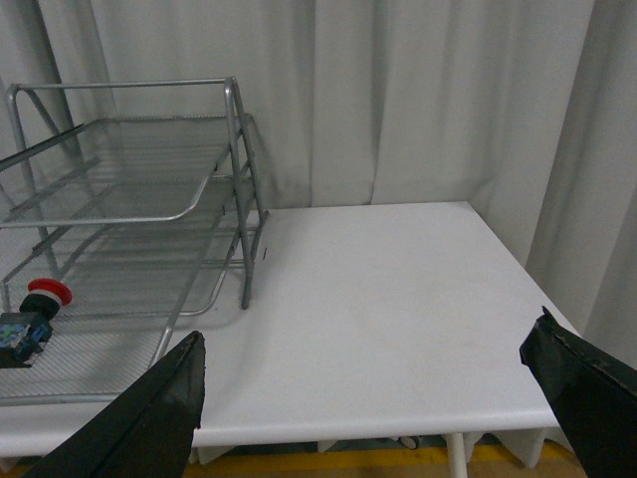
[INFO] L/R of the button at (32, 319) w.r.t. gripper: Left
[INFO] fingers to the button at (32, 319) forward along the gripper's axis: 225 millimetres
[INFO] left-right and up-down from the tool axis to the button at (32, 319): Left: 296 millimetres, down: 192 millimetres
